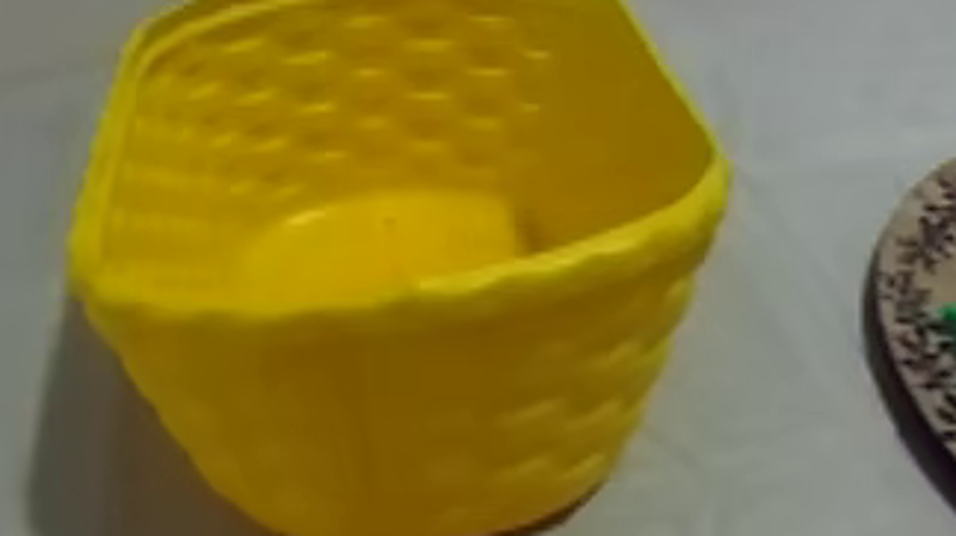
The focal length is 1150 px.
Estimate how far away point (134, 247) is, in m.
0.39
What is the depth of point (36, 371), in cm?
46.0
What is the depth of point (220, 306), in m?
0.28
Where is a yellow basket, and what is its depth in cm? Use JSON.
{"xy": [404, 199], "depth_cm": 50.8}
